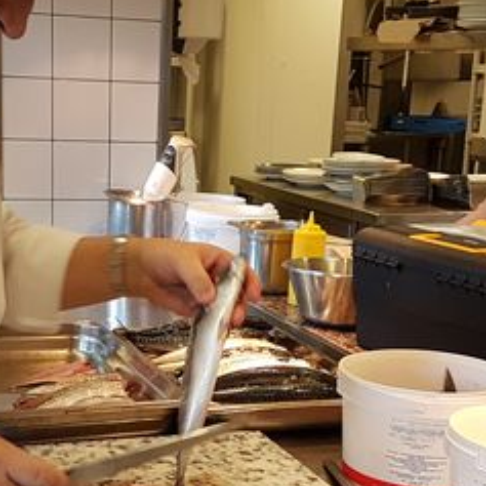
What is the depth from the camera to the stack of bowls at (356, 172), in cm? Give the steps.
Edges: (319, 165), (408, 165)
True span across the line of sight ~ 31.3 cm
Span in the image = 408 - 319 = 89 px
Focal length ~ 930 px
Depth = focal length * true span / span in the image = 930 * 31.3 / 89 = 327.1 cm
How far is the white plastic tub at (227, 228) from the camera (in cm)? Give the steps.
Edges: (184, 215), (278, 220)
True span across the line of sight ~ 21.1 cm
Span in the image = sqrt((278 - 184)**2 + (220 - 215)**2) = 94 px
Depth = focal length * true span / span in the image = 930 * 21.1 / 94 = 208.8 cm
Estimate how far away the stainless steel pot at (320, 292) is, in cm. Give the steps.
Edges: (327, 255), (327, 327)
True span across the line of sight ~ 12.9 cm
Span in the image = 327 - 255 = 72 px
Depth = focal length * true span / span in the image = 930 * 12.9 / 72 = 166.6 cm
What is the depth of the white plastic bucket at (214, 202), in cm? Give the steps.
Edges: (169, 200), (245, 202)
True span across the line of sight ~ 19.7 cm
Span in the image = sqrt((245 - 169)**2 + (202 - 200)**2) = 76 px
Depth = focal length * true span / span in the image = 930 * 19.7 / 76 = 241.1 cm
